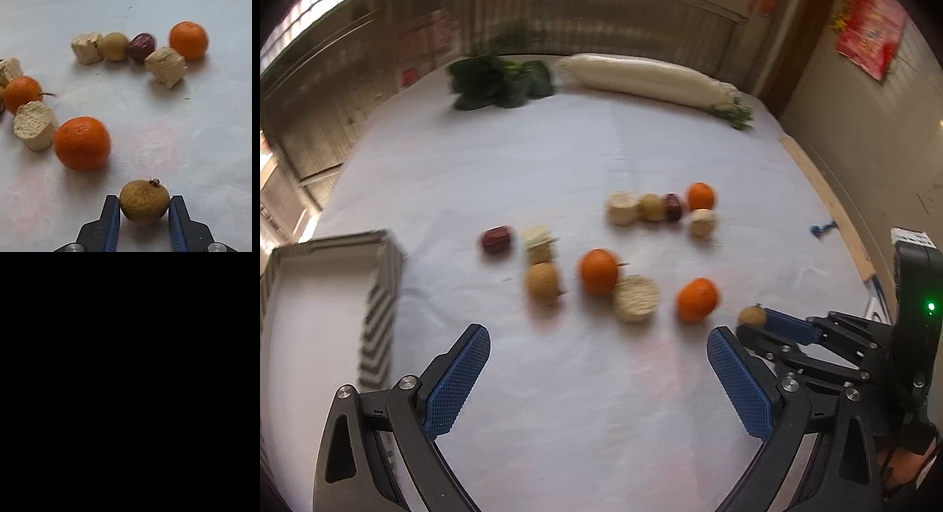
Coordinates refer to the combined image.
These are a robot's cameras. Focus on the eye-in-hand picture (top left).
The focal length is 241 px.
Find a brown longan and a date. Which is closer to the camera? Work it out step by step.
Brown longan: pixel (144, 202), depth ≈ 11.1 cm
Date: pixel (142, 47), depth ≈ 17.6 cm
Compare the depths: 11.1 < 17.6
Answer: brown longan
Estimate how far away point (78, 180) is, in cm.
14.9
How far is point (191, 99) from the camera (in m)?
0.164
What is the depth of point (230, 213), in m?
0.124
